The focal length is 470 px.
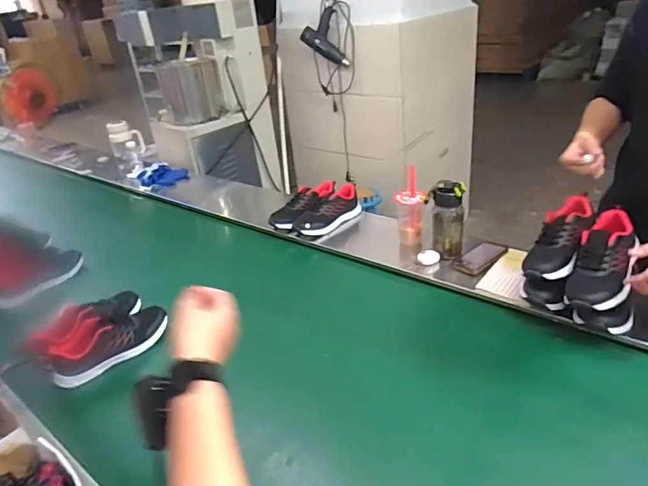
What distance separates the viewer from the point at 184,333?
0.48 m

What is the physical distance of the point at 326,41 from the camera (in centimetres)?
211.2

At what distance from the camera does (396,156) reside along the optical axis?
2177 mm

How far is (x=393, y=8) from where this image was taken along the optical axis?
1992 mm

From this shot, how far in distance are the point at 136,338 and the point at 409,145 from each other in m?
1.53

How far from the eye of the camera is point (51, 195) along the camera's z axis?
221.8 centimetres

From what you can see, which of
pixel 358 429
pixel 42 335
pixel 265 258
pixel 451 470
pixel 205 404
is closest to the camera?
pixel 205 404

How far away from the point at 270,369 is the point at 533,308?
1.862 ft

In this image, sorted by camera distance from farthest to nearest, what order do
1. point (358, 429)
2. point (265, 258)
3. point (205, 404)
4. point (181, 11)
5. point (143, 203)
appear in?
point (143, 203)
point (181, 11)
point (265, 258)
point (358, 429)
point (205, 404)

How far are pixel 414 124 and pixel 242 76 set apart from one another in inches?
32.18

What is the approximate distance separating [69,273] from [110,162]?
97.1cm

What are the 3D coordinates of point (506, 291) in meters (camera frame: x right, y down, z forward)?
(0.408, 0.109, 1.048)

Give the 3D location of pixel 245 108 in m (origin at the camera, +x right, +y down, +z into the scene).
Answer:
(-0.368, -0.628, 2.192)

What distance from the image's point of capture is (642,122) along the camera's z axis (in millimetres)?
915

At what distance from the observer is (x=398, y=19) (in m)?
1.98

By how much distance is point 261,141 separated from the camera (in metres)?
2.28

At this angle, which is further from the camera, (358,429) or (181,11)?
(181,11)

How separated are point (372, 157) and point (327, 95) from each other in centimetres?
36.6

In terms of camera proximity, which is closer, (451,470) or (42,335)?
(451,470)

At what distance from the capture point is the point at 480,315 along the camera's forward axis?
1009mm

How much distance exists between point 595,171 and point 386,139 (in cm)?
136.3

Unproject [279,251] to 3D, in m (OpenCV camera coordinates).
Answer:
(-0.143, 0.027, 1.491)

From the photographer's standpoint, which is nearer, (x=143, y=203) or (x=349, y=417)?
(x=349, y=417)
